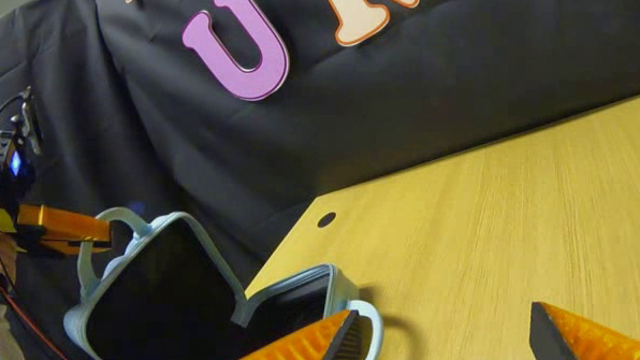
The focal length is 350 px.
**Question:** I need to know which of the tabletop at (611, 224) and point (236, 110) is farther from the camera.
**Answer:** point (236, 110)

**Question:** Depth of point (397, 121) from the viewer?
**Answer:** approx. 69.1 centimeters

**Question:** Quick one: depth of point (576, 68)?
**Answer:** approx. 45.6 centimeters

**Question:** Point (338, 224) — depth?
**Answer:** approx. 75.6 centimeters

**Question:** Depth estimate for point (400, 31), please.
**Answer:** approx. 57.8 centimeters

**Question:** How far is point (307, 173) from me, looking through this camera?
**Answer:** approx. 88.7 centimeters

